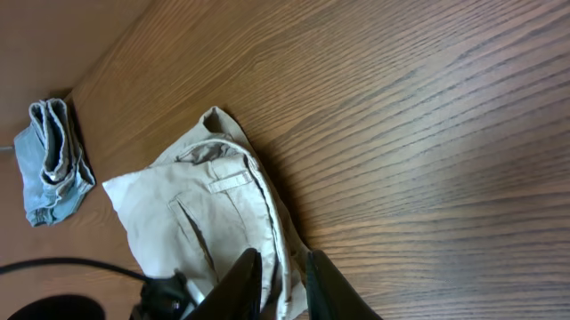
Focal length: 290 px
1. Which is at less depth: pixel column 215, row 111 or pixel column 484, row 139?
pixel column 484, row 139
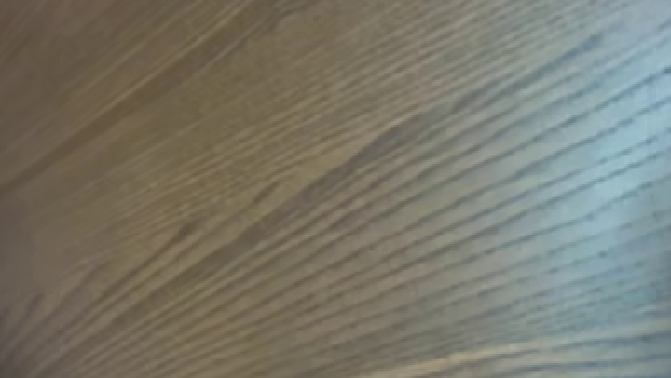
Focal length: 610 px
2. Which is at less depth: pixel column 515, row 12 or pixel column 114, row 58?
pixel column 515, row 12
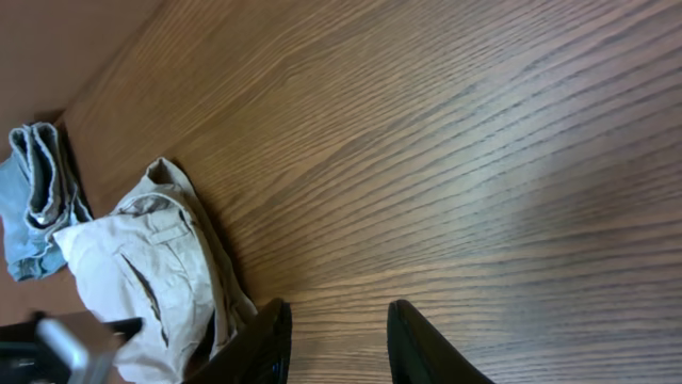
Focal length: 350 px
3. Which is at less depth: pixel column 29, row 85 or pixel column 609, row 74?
pixel column 609, row 74
